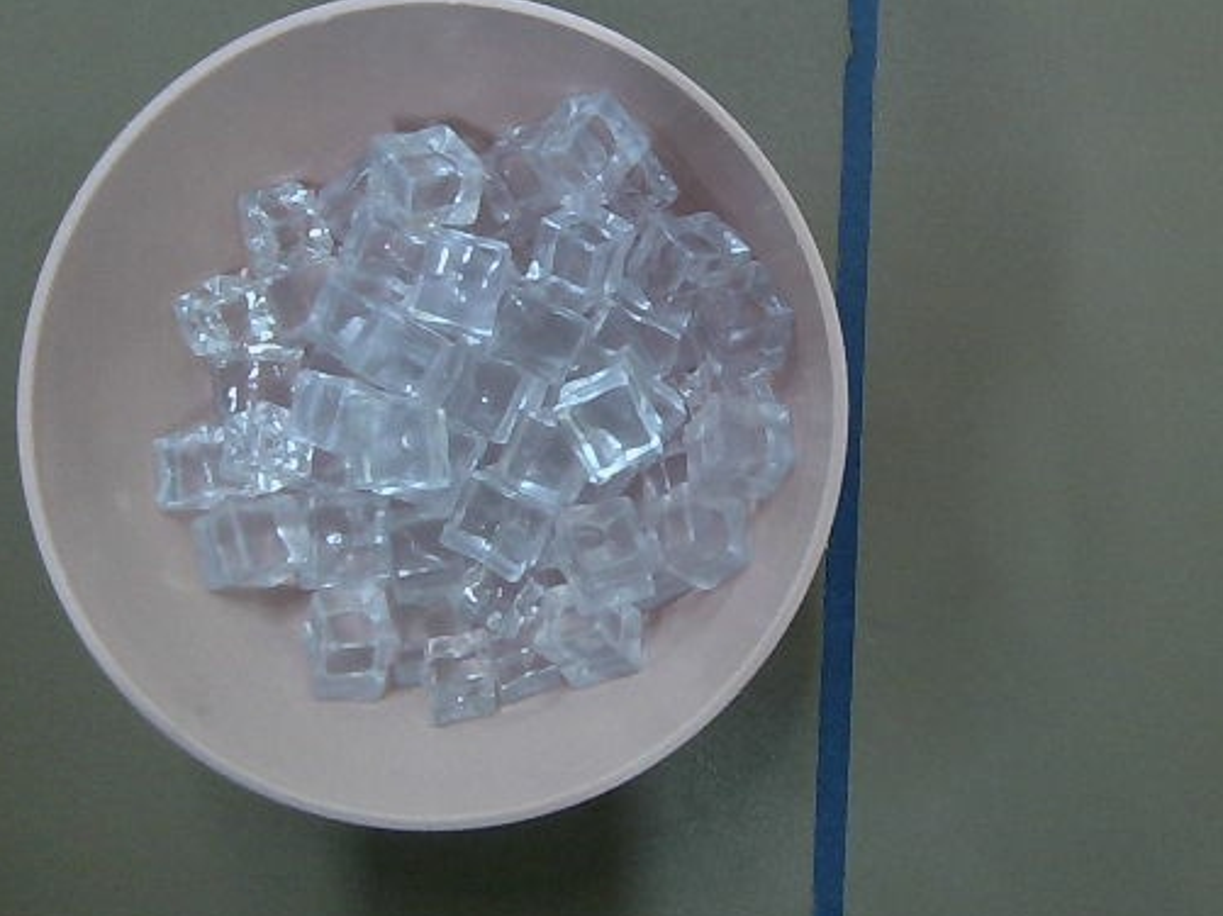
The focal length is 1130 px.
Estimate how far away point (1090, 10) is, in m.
0.362
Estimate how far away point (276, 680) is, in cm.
30.9
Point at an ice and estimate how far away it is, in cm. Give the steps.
Position in the image: (352, 634)
Opposite edges: (345, 588), (359, 699)
Apparent size = √((359 - 345)² + (699 - 588)²) = 112 px
Actual size ≈ 3.1 cm
Distance from the camera = focal length × actual size / apparent size = 1130 × 3.1 / 112 = 31.3 cm
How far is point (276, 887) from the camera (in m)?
0.366
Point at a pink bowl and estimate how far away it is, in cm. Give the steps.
Position in the image: (296, 93)
Opposite edges: (18, 409), (844, 409)
Apparent size = 844 - 18 = 826 px
Actual size ≈ 20.1 cm
Distance from the camera = focal length × actual size / apparent size = 1130 × 20.1 / 826 = 27.5 cm
